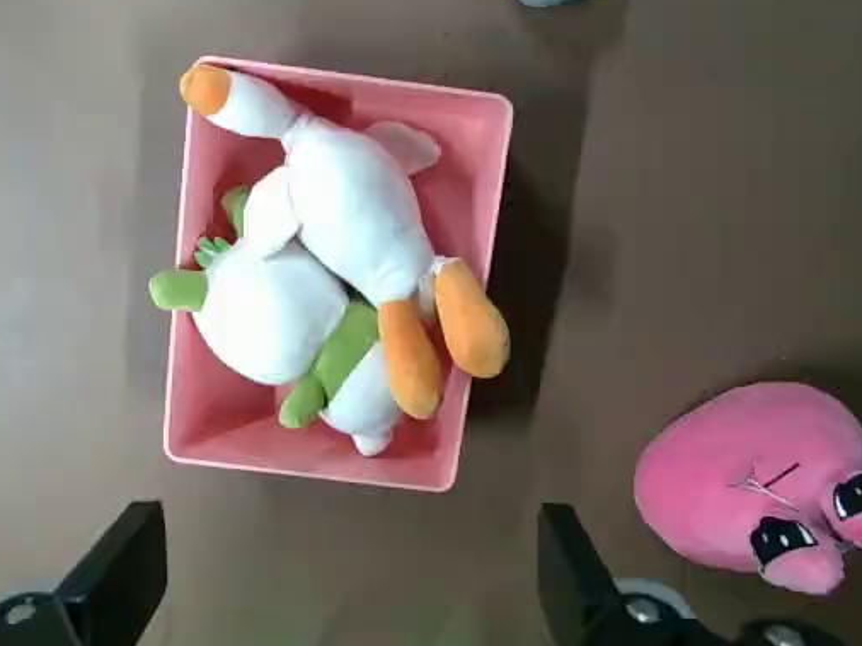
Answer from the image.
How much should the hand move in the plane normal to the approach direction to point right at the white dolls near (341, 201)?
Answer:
3.0 cm left, 7.4 cm up.
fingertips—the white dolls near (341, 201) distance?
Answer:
About 35.2 cm.
